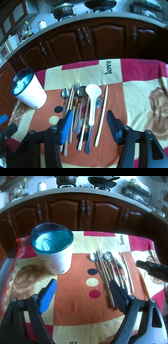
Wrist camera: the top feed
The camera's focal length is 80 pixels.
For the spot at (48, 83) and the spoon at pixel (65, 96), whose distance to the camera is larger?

The spot at (48, 83), by depth.

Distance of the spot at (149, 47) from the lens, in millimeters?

About 494 mm.

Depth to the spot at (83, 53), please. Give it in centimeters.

That's 69.7 cm.

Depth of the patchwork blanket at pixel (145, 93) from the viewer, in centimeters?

That's 21.3 cm.

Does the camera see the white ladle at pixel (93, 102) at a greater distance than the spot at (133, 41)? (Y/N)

N

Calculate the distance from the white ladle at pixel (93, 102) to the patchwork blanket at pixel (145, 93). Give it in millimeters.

approx 187 mm

